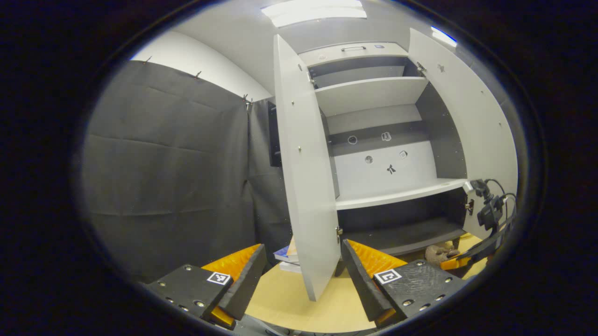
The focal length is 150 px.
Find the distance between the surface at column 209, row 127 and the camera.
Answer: 96.6 cm
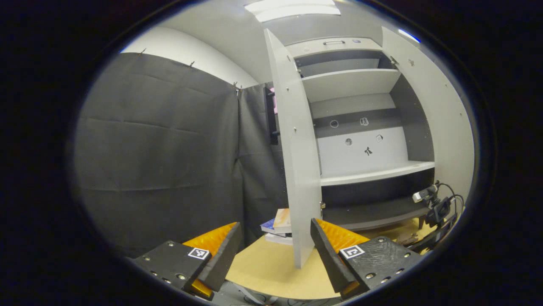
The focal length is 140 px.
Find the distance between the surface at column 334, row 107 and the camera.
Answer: 65.9 cm
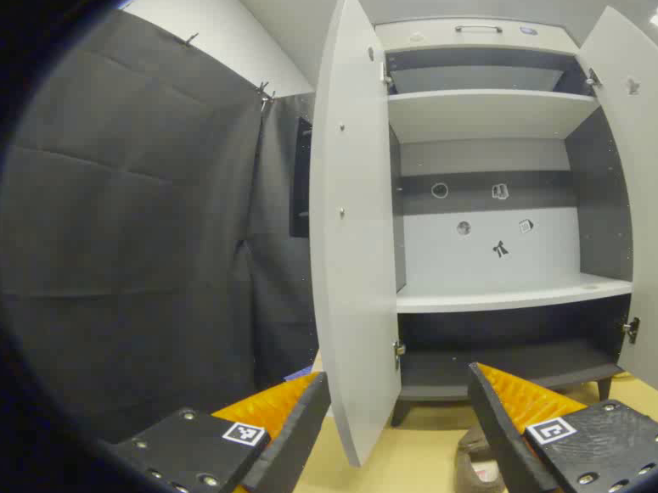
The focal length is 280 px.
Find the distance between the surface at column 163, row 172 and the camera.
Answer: 87.1 cm
